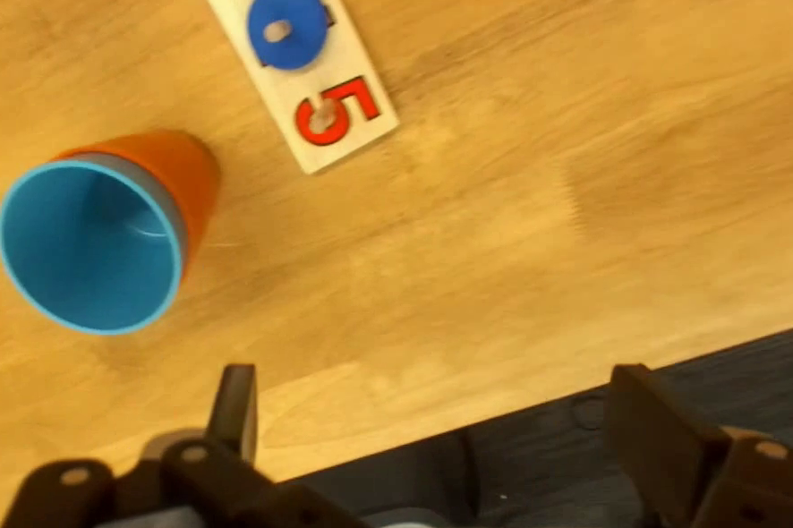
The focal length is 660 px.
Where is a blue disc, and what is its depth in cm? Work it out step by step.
Pixel: (302, 19)
Endpoints: (247, 30), (327, 30)
Apparent size = 327 - 247 = 80 px
Physical size: about 3.7 cm
Distance from the camera = focal length * physical size / apparent size = 660 * 3.7 / 80 = 30.5 cm
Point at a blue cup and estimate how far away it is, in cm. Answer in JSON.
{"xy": [91, 226], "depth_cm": 33.1}
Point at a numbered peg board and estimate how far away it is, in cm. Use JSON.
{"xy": [338, 77], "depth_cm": 31.9}
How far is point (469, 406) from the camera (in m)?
0.411
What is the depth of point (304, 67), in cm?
31.8
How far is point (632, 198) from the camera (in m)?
0.342
